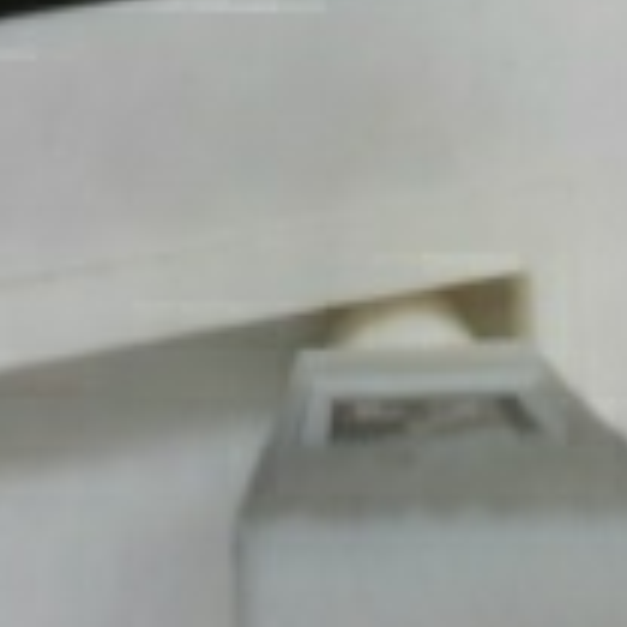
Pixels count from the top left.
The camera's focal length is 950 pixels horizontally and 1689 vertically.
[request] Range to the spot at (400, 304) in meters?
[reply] The range from the camera to the spot at (400, 304) is 0.135 m.
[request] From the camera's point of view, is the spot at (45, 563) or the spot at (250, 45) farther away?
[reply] Between the spot at (250, 45) and the spot at (45, 563), the more distant from the lens is the spot at (45, 563).
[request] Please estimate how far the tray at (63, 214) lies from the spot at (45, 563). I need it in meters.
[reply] The direct distance between the tray at (63, 214) and the spot at (45, 563) works out to 0.045 m.
